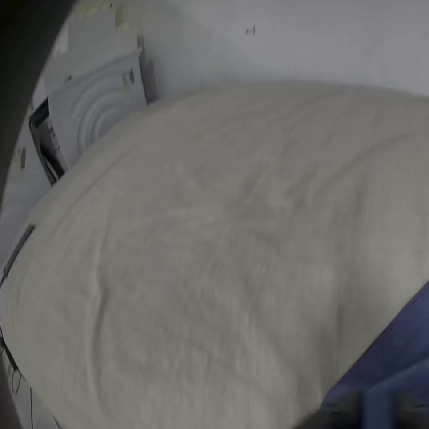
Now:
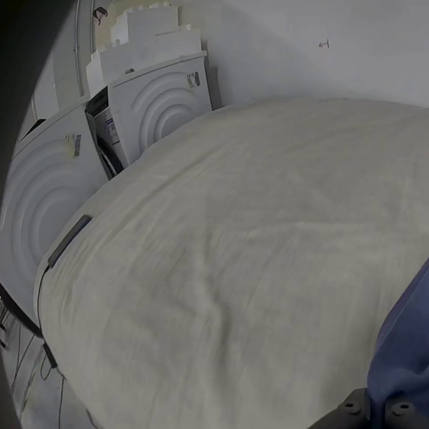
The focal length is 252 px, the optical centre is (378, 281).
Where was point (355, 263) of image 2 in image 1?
[196, 240]
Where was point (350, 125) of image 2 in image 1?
[252, 110]
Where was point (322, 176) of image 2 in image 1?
[201, 164]
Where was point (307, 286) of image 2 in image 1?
[158, 264]
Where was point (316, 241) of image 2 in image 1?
[175, 224]
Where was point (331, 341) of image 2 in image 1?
[162, 307]
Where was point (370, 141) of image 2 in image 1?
[261, 123]
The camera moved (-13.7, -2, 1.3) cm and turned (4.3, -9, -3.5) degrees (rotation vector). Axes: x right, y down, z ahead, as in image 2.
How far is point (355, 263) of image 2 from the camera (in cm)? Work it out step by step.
Match in image 1: (196, 240)
Lens distortion: too large to triangulate
Depth by eye ≈ 24.6 cm
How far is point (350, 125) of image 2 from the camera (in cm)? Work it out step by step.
Match in image 1: (252, 110)
Lens distortion: too large to triangulate
Depth by eye ≈ 54.1 cm
